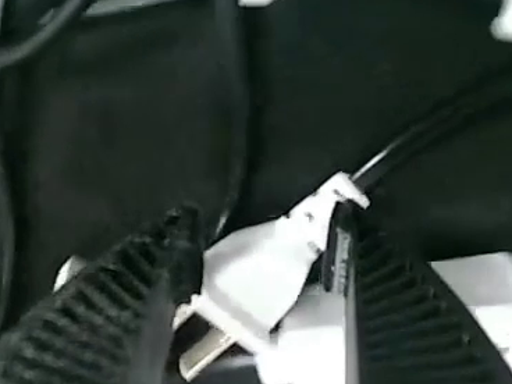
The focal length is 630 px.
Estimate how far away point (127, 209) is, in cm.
13.7
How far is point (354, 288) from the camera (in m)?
0.10
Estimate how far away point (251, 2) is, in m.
0.12
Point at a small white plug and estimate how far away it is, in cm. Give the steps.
Pixel: (258, 267)
Opposite edges: (217, 243), (296, 297)
Size in pixels = √((296 - 217)² + (297 - 243)²) = 96 px
Real size ≈ 2.0 cm
Depth = focal length · real size / size in pixels = 630 · 2.0 / 96 = 13.1 cm
